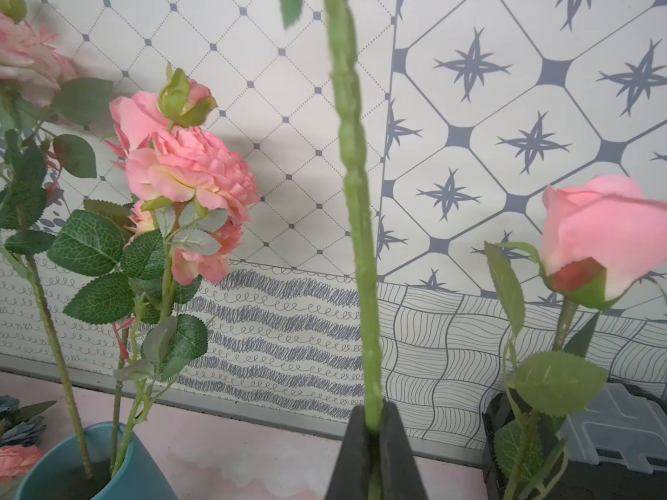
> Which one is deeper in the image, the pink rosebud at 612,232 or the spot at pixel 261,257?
The spot at pixel 261,257
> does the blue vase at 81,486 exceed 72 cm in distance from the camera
Nope
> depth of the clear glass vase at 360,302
Can't see any clear glass vase
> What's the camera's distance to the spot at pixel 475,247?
33.1 cm
